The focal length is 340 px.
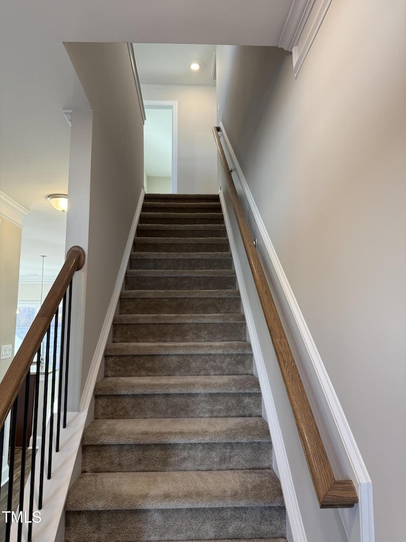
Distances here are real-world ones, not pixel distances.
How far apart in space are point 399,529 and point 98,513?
46.9 inches

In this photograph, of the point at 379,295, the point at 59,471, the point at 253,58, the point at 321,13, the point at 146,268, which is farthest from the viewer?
the point at 146,268

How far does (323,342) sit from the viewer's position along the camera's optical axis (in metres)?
1.14

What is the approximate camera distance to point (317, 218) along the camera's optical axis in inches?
47.3

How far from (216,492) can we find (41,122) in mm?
2180

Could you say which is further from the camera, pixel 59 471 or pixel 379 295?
pixel 59 471

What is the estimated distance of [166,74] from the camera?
5340 millimetres

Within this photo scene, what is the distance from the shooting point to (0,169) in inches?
105

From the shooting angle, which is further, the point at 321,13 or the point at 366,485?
the point at 321,13

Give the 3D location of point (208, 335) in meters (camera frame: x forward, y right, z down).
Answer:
(2.39, 0.04, 0.45)

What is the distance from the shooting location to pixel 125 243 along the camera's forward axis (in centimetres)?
295

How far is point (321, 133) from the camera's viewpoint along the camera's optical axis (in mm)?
1164

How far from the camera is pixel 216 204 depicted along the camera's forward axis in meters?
4.06

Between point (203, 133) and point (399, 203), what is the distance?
5.21m

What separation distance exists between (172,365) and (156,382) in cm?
21

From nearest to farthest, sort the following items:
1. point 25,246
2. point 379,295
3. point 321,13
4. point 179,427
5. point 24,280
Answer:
point 379,295 → point 321,13 → point 179,427 → point 25,246 → point 24,280

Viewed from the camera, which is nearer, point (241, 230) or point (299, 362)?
point (299, 362)

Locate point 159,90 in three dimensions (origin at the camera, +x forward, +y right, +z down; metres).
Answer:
(5.54, -0.70, -2.90)

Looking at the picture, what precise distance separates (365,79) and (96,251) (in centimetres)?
158

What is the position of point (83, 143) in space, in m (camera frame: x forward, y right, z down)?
(1.88, -0.66, -0.70)

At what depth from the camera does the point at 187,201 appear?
14.1 feet

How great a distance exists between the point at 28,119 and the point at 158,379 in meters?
1.71

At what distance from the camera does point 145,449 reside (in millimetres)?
1681
